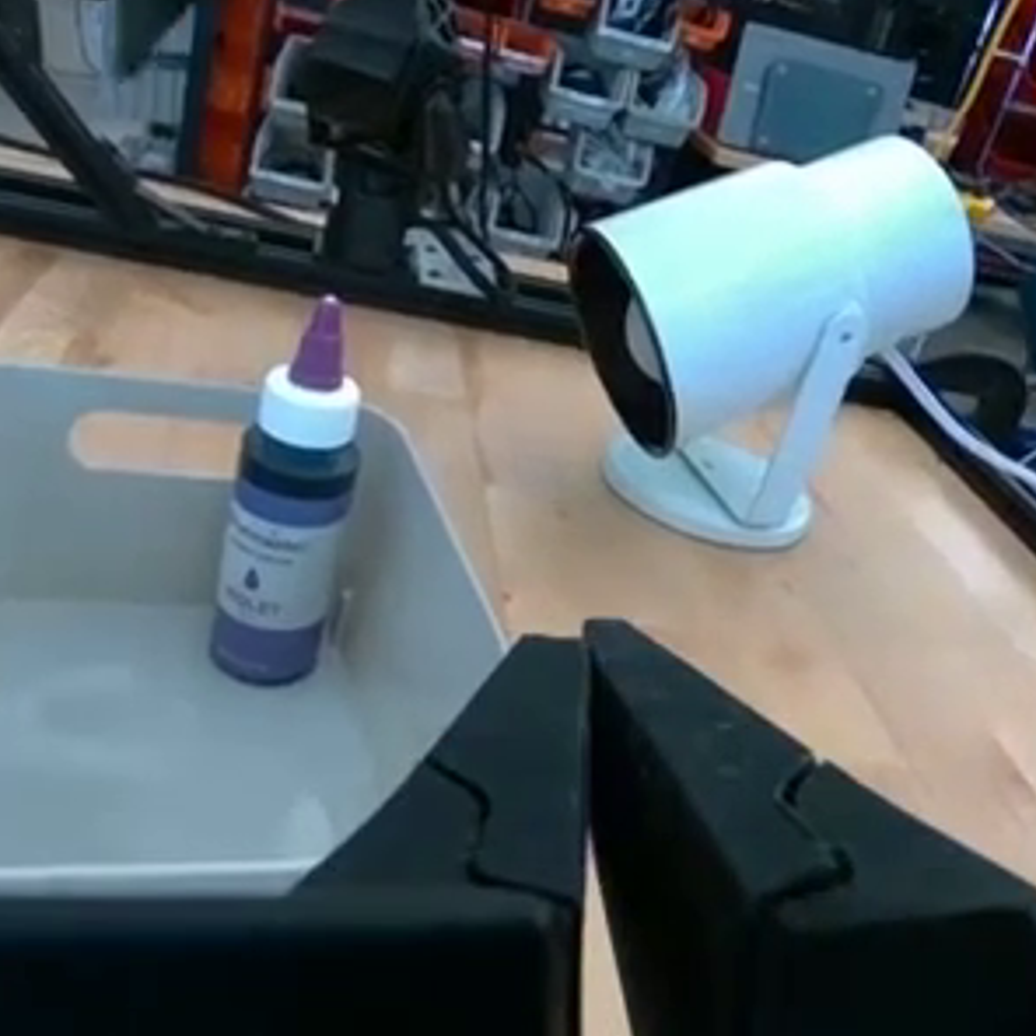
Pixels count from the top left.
- Planning a pinch grasp on the dark food coloring bottle at 292,491: how wide is it (mm)? Roughly is fine. Spell it out.
- thirty-two millimetres
- Estimate the camera's range to the white lamp. In mm, please. Roughly is fine. Spell it out.
- four hundred fifty-eight millimetres
- What's the distance from my viewpoint to the tray at 57,764 (mm)? Roughly is fine. Spell it out.
- three hundred two millimetres
